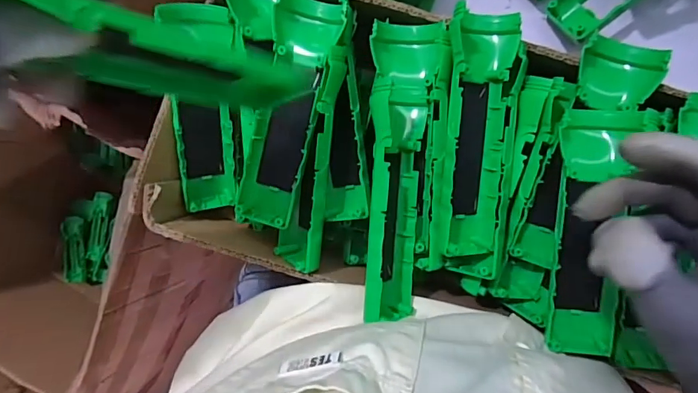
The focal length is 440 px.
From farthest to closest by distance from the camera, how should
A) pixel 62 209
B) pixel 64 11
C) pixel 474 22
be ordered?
pixel 62 209 > pixel 474 22 > pixel 64 11

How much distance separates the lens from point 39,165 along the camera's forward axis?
0.928 metres

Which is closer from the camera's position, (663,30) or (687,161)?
(687,161)

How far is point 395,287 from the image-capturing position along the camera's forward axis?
324 mm

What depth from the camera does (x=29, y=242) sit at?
3.312 feet

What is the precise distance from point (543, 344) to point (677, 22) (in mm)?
259

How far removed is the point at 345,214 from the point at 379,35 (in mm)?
134

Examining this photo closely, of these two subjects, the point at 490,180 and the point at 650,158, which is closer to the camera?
the point at 650,158

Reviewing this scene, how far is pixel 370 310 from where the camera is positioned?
0.294m

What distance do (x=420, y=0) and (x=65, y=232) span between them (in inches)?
40.81

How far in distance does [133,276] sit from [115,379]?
17.6 cm

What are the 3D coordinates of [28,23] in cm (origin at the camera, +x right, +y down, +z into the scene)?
(-11.1, -6.0, 15.7)

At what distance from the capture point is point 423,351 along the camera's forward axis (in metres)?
0.228

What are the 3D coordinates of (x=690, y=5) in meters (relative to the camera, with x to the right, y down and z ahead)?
(0.254, -0.142, 0.310)

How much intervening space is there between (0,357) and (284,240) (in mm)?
782

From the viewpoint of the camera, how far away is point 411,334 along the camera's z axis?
23.9 centimetres

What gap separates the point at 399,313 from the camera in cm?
31.8

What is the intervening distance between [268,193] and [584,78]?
0.236 metres

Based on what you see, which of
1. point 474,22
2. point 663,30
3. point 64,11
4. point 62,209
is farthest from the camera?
point 62,209

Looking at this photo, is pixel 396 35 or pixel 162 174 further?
pixel 162 174

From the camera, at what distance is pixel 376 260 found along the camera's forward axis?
0.951 feet

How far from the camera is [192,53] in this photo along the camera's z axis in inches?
8.12

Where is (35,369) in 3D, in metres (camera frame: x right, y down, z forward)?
(-0.590, 0.325, 0.883)
